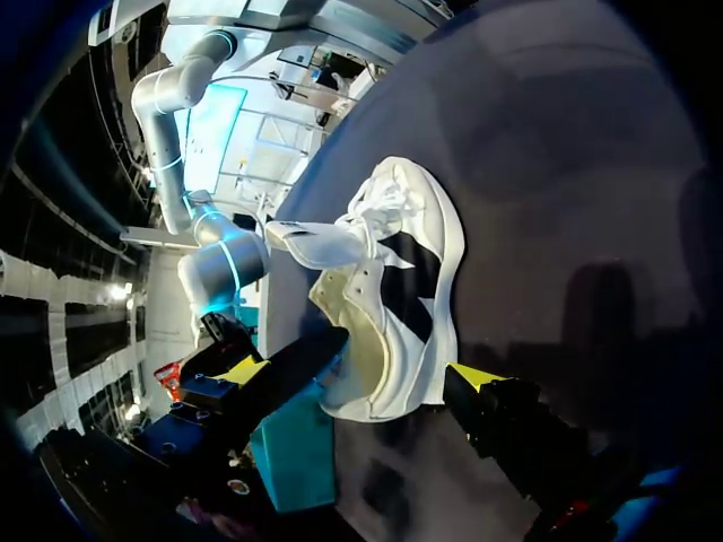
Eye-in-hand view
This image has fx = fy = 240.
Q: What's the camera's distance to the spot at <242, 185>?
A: 381.4 centimetres
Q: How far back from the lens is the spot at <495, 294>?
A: 18.6 centimetres
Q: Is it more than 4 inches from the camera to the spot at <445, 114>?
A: Yes
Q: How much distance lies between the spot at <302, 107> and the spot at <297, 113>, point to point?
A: 11.7 centimetres
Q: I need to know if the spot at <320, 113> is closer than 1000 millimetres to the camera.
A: No
